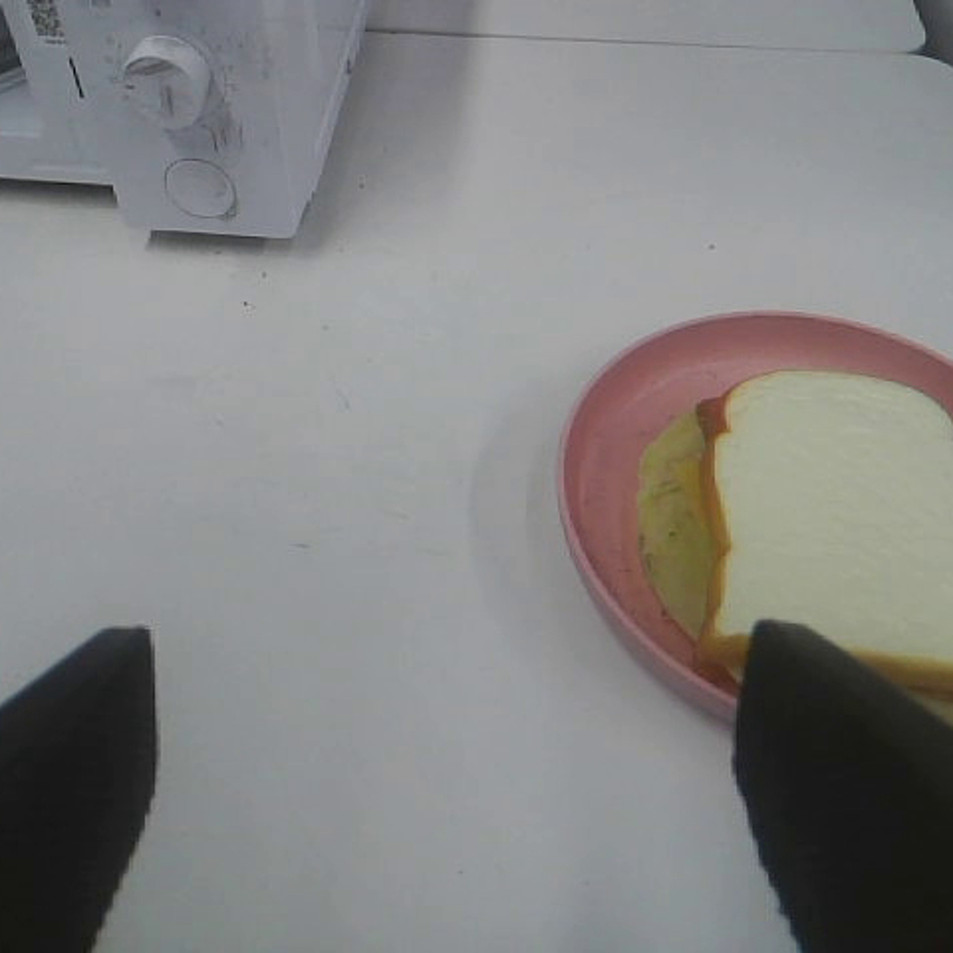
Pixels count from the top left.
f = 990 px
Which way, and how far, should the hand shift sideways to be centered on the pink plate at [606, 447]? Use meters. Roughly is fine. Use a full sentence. The sideways correction needed to align the end effector with the pink plate at [606, 447] is 0.08m to the right.
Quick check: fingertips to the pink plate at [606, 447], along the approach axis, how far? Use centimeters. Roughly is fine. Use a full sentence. Depth-wise, along the approach, the pink plate at [606, 447] lies in front of the fingers by 31cm.
